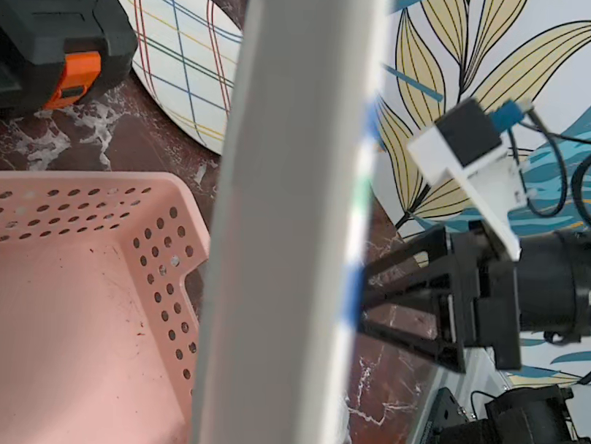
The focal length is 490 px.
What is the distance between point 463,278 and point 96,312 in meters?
0.24

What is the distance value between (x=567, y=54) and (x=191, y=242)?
60.1 cm

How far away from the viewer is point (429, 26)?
78.3cm

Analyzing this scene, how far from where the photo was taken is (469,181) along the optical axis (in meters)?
0.32

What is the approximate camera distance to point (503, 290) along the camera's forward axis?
311 millimetres

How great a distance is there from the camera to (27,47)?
0.31 metres

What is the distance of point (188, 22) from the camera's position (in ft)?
2.04

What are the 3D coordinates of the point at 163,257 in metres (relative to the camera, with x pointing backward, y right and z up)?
(-0.360, -0.101, -0.025)

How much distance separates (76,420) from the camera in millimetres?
291

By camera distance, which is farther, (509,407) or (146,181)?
(509,407)

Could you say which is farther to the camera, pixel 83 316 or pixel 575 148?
pixel 575 148

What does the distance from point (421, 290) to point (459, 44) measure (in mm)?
544

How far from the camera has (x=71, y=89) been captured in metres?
0.37

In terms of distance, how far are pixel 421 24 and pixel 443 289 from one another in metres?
0.56

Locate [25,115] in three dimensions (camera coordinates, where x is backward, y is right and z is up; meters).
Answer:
(-0.357, -0.211, 0.079)

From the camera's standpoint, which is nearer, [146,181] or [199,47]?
[146,181]

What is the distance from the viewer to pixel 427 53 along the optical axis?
795 mm
